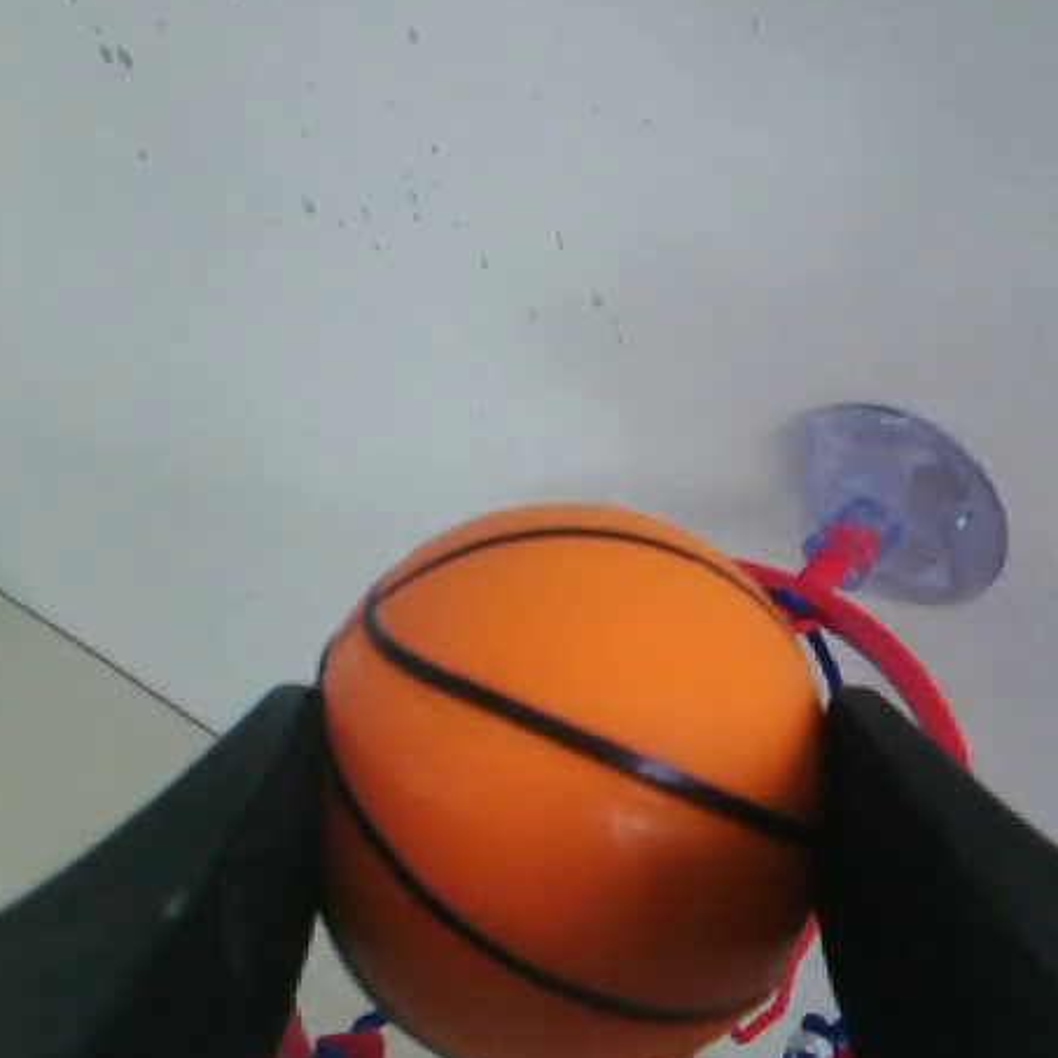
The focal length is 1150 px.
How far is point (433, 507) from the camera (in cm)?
29.6
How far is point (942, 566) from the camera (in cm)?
19.1
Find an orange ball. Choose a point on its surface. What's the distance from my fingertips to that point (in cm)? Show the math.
Where the fingertips would meet: at (573, 769), depth ≈ 12.0 cm
Orange ball: at (573, 708), depth ≈ 9.9 cm
Forward = object depth − fingertip depth = 9.9 − 12.0 = -2.1 cm
Right of the fingertips ≈ 0.0 cm
Down from the fingertips ≈ -1.1 cm
Total distance = √(forward² + right² + down²) = √((-2.1)² + 0.0² + (-1.1)²) = 2.4 cm
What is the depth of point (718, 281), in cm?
19.7
